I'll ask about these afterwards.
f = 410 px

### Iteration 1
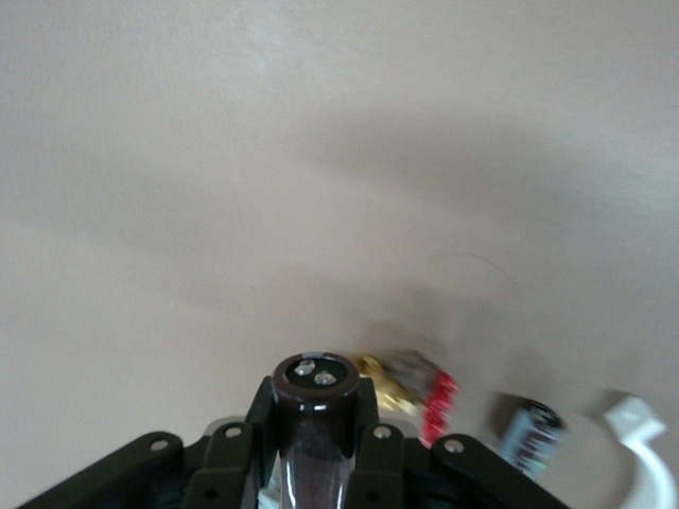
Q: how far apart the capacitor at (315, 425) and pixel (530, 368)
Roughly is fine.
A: about 21 cm
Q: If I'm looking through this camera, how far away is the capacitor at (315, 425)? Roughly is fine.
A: about 13 cm
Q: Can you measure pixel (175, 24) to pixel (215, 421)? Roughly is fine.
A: about 28 cm
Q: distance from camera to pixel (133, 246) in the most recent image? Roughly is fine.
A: about 28 cm
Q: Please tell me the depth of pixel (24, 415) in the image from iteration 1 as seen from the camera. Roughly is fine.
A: about 34 cm

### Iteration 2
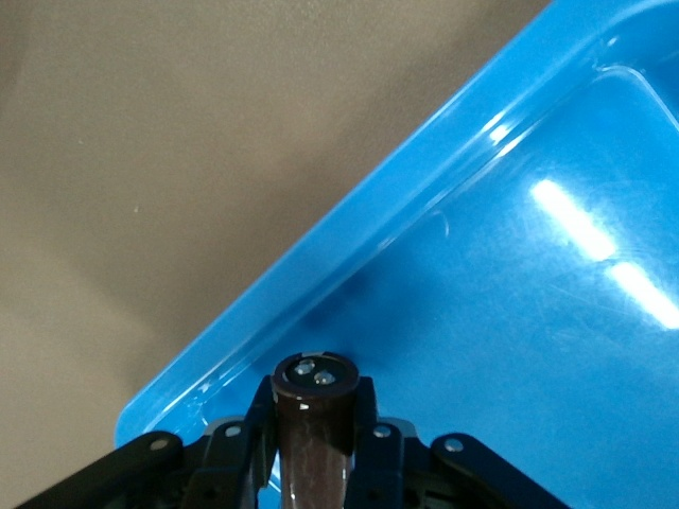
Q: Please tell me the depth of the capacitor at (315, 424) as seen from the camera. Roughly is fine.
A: about 13 cm
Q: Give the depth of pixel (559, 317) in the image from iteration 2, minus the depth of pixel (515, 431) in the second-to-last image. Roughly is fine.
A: -14 cm
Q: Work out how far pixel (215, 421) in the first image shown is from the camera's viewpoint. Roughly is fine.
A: about 33 cm
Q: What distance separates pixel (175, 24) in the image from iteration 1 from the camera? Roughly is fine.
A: about 23 cm
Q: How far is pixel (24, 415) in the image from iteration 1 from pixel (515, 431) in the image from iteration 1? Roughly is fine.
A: about 39 cm
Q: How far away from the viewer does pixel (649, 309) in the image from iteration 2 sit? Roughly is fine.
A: about 14 cm
